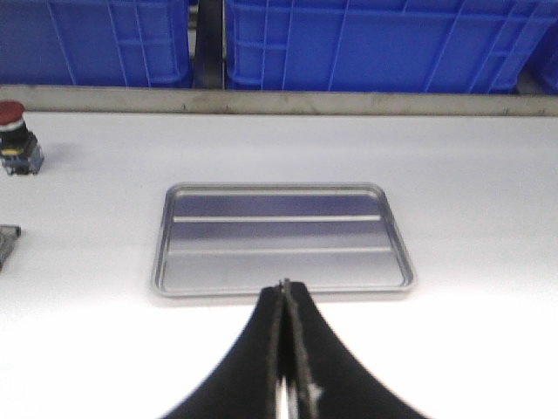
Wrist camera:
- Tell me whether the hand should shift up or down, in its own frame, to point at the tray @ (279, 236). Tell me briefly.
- Move the gripper down.
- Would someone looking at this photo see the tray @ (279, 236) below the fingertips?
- No.
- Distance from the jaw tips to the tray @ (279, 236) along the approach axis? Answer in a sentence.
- The approach depth from the fingertips to the tray @ (279, 236) is about 288 mm.
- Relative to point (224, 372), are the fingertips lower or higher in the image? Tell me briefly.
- In the image, the fingertips appear higher than point (224, 372).
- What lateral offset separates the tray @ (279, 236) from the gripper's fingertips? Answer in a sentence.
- The sideways correction needed to align the end effector with the tray @ (279, 236) is 2 mm left.
